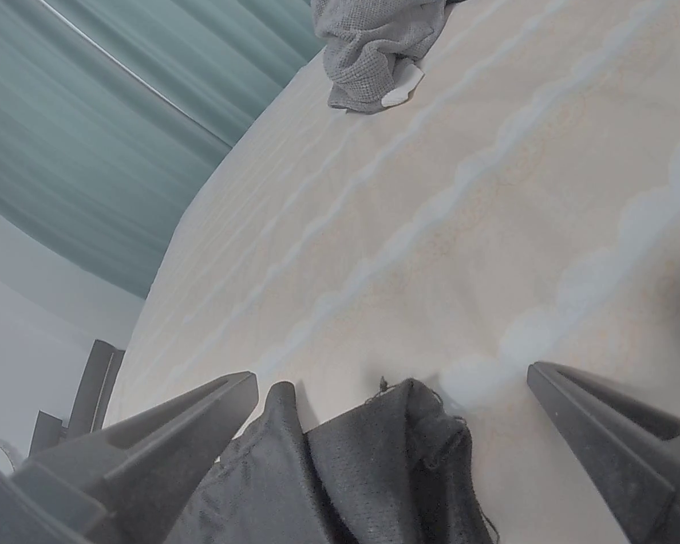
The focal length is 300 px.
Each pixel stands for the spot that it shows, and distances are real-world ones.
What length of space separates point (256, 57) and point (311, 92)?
99.4cm

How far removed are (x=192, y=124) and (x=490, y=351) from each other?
5.841ft

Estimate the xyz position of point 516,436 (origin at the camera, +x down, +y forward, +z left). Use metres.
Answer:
(0.051, 0.074, -0.050)

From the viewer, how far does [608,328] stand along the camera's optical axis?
0.212 ft

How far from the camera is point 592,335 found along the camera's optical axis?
0.07m

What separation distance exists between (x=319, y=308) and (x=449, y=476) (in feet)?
0.37

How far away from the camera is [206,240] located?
22.30 inches

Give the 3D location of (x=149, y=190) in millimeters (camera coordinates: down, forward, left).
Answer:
(-478, 1710, 1239)

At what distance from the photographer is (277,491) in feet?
0.41

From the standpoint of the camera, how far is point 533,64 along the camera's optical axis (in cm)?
12.1

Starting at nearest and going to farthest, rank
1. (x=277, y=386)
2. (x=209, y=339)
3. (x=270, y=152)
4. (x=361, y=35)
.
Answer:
(x=277, y=386) < (x=361, y=35) < (x=209, y=339) < (x=270, y=152)

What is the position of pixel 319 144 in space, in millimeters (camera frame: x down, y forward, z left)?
(-139, 309, 25)

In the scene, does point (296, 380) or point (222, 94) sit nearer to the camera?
point (296, 380)

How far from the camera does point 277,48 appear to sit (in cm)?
116.0

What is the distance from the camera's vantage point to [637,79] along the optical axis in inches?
2.77

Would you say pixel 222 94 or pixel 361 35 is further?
pixel 222 94

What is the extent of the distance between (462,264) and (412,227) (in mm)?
39

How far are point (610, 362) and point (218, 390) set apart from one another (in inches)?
4.33

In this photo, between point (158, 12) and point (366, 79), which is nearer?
point (366, 79)

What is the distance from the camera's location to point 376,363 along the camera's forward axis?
12.6 centimetres

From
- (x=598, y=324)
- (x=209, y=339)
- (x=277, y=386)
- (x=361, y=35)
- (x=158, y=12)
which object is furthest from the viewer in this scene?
(x=158, y=12)

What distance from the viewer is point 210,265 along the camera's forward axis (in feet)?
1.43

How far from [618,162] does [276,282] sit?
0.22 meters
